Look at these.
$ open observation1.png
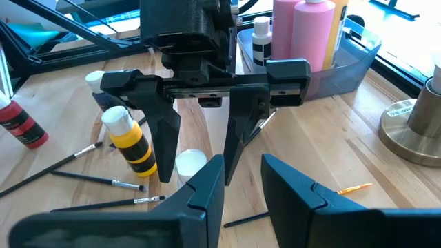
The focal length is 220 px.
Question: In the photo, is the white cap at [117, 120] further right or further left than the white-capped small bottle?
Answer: Left

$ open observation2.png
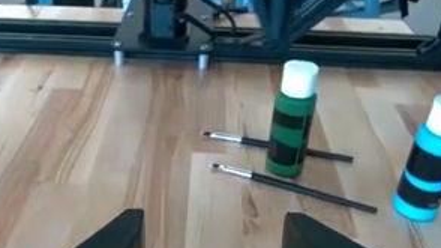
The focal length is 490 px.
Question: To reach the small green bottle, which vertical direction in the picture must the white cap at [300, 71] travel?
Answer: Down

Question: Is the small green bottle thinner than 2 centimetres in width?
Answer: No

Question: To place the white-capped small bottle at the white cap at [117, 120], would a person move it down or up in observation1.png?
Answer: Down

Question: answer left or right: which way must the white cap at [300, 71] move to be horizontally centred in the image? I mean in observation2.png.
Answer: Left

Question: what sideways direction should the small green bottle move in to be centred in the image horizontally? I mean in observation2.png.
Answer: Left

